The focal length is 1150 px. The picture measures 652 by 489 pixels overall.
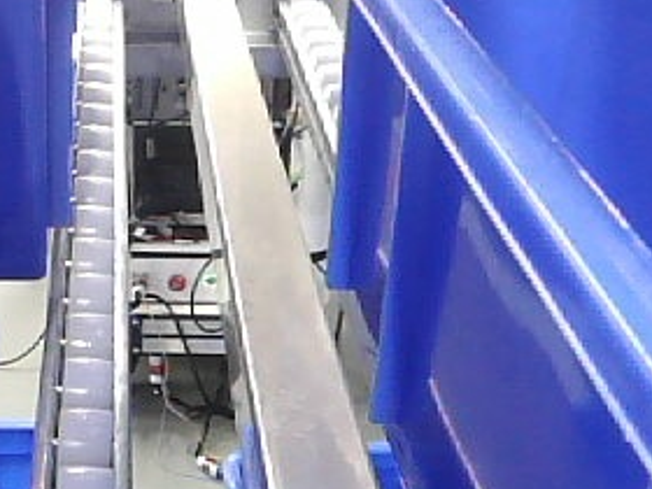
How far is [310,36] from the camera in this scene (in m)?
0.873

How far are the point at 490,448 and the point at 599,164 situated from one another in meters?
0.226

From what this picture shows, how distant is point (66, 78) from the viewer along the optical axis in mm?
494

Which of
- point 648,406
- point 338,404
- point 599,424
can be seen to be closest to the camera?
point 648,406

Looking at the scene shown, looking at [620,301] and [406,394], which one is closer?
[620,301]

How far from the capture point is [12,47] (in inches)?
18.11

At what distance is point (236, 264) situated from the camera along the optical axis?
0.508 meters

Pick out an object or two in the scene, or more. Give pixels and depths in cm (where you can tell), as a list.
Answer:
- shelf (254, 329): 46.3 cm
- dark box (161, 178)

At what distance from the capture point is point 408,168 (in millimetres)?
388

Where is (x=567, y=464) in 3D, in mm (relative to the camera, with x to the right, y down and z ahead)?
(57, 53, 288)

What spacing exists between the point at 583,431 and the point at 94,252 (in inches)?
14.32

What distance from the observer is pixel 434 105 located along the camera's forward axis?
32.8cm

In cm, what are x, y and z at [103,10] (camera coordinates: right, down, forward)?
(-17.7, -18.8, 91.6)

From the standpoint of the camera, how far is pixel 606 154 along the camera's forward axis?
538 millimetres

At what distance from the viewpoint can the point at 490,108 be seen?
0.308 meters

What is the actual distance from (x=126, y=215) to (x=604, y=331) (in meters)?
0.464

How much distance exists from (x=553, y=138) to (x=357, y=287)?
236 mm
